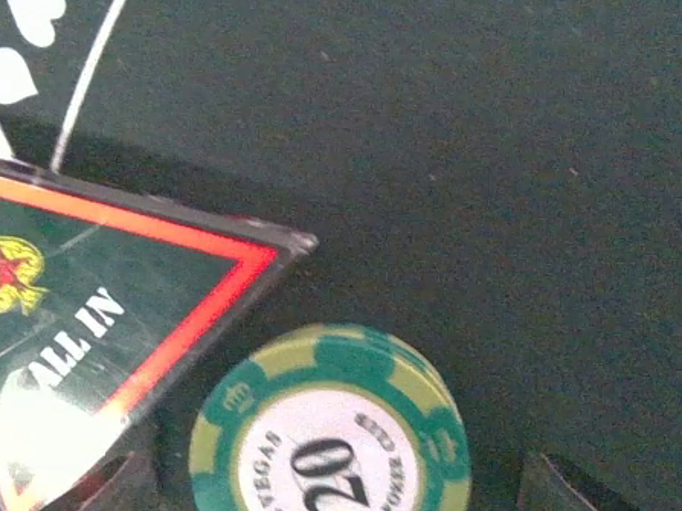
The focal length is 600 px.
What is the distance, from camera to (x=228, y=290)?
0.084 m

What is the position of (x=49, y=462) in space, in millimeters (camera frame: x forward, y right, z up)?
(88, -44, -32)

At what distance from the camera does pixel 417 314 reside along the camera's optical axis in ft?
0.306

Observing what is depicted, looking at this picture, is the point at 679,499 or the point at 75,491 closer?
the point at 75,491

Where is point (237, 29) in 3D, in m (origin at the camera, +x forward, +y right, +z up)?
(0.089, -0.015, 0.034)

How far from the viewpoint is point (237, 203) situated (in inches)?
3.63

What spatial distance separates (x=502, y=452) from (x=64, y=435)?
6.8cm

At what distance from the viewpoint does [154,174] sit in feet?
0.303

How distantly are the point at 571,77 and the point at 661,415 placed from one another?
0.177 feet

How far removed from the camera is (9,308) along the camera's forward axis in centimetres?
8.6

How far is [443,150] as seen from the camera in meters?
0.090

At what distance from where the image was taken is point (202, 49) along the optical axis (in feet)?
0.295

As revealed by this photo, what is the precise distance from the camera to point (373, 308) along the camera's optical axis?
0.093 metres

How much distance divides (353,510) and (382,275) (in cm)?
3.5

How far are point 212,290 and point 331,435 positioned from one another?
0.086ft

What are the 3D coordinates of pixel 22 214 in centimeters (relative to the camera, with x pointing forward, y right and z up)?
(8.4, -4.6, 0.6)

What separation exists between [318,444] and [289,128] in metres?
0.046

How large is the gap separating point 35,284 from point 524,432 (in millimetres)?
78

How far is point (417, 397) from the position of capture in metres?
0.080
